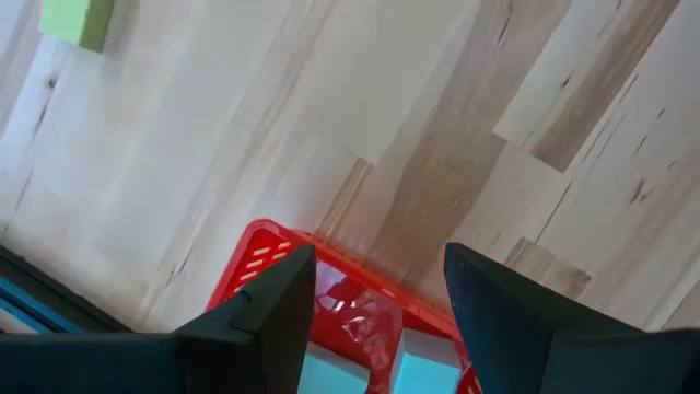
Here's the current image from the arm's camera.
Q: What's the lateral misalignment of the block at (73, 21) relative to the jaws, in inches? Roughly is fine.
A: It's 7 in to the left.
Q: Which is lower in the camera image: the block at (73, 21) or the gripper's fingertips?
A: The gripper's fingertips are lower in the camera image.
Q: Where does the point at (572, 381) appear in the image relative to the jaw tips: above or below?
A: In the image, the point at (572, 381) is below the jaw tips.
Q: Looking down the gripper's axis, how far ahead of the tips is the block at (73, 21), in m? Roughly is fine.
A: About 0.13 m.
